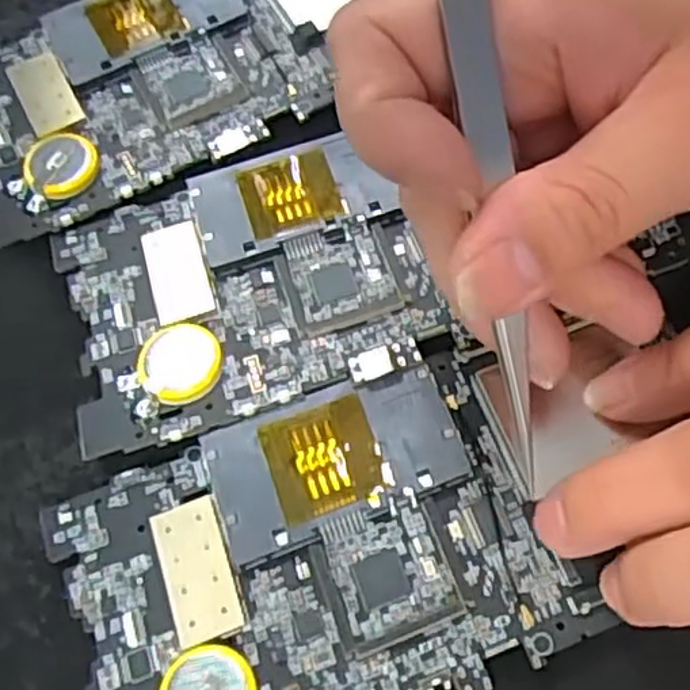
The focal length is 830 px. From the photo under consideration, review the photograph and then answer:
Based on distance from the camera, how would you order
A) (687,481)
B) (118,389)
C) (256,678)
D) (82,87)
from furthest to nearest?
(82,87) > (118,389) > (256,678) > (687,481)

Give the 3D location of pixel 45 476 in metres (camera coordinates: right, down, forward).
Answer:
(-0.073, 0.032, 0.213)

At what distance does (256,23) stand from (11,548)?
16.4 cm

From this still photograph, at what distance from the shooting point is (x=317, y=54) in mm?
247

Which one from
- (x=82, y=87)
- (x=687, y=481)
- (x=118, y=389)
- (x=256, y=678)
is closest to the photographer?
(x=687, y=481)

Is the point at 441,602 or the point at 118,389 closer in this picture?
the point at 441,602

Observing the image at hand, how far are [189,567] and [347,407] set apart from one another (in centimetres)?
5.0

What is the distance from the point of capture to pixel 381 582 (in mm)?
187

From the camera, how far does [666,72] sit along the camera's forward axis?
0.151m

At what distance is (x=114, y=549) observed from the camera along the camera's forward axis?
0.647ft

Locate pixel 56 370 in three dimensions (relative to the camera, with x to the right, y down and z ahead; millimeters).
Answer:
(-74, 6, 222)

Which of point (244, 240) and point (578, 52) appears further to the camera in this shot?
point (244, 240)

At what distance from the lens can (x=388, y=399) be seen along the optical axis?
0.200 m

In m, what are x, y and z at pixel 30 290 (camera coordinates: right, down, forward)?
(-0.084, -0.015, 0.229)

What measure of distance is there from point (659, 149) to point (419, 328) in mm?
77

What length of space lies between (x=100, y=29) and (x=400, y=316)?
135 millimetres

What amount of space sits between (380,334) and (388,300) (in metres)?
0.010

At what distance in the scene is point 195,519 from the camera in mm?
194

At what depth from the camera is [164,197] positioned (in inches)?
9.30

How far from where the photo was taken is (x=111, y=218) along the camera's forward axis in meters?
0.234

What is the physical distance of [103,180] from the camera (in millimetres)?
237

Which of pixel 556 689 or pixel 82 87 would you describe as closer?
pixel 556 689

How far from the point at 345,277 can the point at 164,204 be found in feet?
0.190
